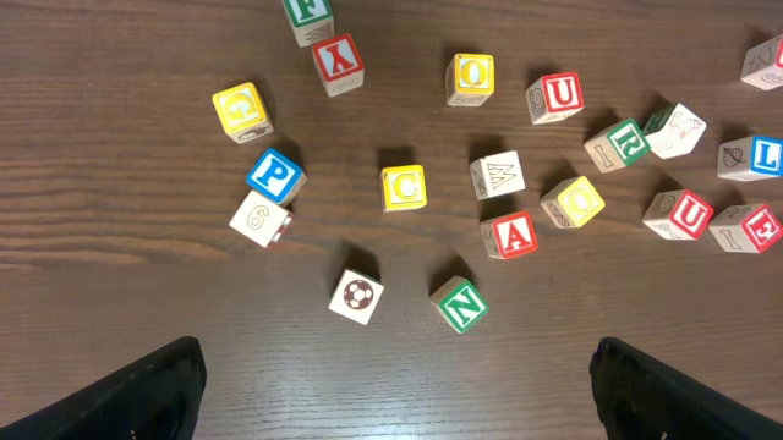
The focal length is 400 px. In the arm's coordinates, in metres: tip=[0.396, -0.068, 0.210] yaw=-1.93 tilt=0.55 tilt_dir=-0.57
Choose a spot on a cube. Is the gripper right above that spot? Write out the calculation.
Cube: at (237, 103)
Where the gripper would land: (358, 288)
Error right in the image ≈ -0.088 m
Error up in the image ≈ 0.128 m
Image right, in the arm's axes = (cos(yaw), sin(yaw)) = (cos(-1.93), sin(-1.93)) = (-0.352, -0.936)
Image up, in the arm's axes = (-sin(yaw), cos(yaw)) = (0.936, -0.352)
Move = error right · image right + error up · image up = -0.088 · (-0.352, -0.936) + 0.128 · (0.936, -0.352) = (0.151, 0.037) m
Goal = tip + move = (0.396, -0.068) + (0.151, 0.037) = (0.547, -0.031) m
Distance to move = √(0.151² + 0.037²) = 0.155 m
Lined up (within 0.02 m)? 0.155 ≥ 0.02, so no
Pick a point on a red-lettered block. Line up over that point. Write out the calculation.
Red-lettered block: at (335, 54)
Where the gripper would land: (358, 288)
Error right in the image ≈ -0.020 m
Error up in the image ≈ 0.168 m
Image right, in the arm's axes = (cos(yaw), sin(yaw)) = (cos(-1.93), sin(-1.93)) = (-0.352, -0.936)
Image up, in the arm's axes = (-sin(yaw), cos(yaw)) = (0.936, -0.352)
Move = error right · image right + error up · image up = -0.020 · (-0.352, -0.936) + 0.168 · (0.936, -0.352) = (0.164, -0.040) m
Goal = tip + move = (0.396, -0.068) + (0.164, -0.040) = (0.560, -0.108) m
Distance to move = √(0.164² + (-0.040)²) = 0.169 m
Already lined up (within 0.02 m)? 0.169 ≥ 0.02, so no
